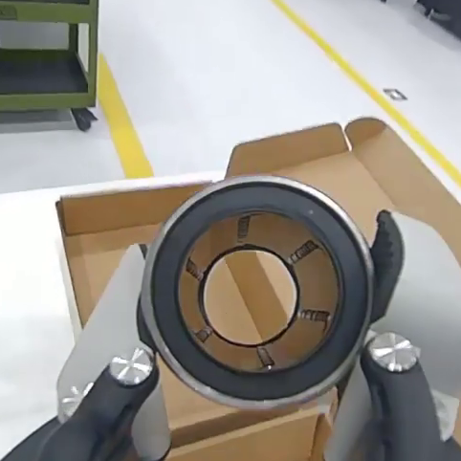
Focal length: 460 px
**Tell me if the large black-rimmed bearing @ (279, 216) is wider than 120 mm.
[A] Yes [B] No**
B

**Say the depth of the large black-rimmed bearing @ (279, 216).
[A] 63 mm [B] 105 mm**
B

